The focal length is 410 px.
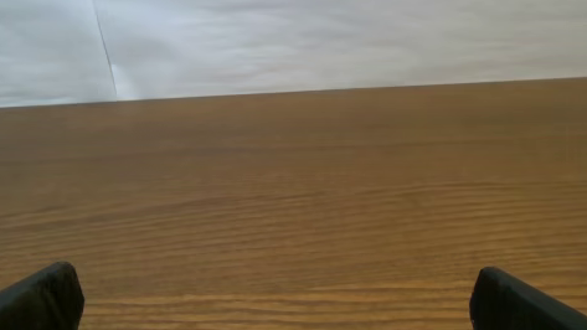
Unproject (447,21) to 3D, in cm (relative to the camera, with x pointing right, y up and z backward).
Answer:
(22.5, 21.0, -60.4)

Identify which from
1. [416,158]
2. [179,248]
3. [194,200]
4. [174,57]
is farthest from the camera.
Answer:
[174,57]

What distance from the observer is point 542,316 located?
0.254 ft

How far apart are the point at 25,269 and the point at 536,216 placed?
46.2 centimetres

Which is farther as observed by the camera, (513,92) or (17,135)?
(513,92)

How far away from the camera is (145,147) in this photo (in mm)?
509

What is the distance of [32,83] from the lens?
0.603 metres

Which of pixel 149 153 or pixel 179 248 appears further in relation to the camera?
pixel 149 153

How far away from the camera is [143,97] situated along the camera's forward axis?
0.630 metres

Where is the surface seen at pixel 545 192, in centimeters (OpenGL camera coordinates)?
(25.3, -2.8, -42.0)

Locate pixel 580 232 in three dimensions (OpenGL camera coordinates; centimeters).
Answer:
(25.3, -6.0, -37.0)

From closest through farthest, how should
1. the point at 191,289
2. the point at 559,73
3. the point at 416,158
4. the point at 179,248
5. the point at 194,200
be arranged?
the point at 191,289 → the point at 179,248 → the point at 194,200 → the point at 416,158 → the point at 559,73

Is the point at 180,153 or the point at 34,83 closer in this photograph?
the point at 180,153

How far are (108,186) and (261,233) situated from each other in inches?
7.48

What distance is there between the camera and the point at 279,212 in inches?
15.66

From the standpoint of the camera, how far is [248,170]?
0.460 m

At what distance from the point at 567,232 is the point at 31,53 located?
2.299 feet

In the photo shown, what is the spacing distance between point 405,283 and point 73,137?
0.457 metres

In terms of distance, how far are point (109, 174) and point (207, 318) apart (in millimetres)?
242

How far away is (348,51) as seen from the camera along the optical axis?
61.8cm

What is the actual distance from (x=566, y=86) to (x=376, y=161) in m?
0.387

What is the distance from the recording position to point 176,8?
0.562 meters

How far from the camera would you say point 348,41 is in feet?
1.998
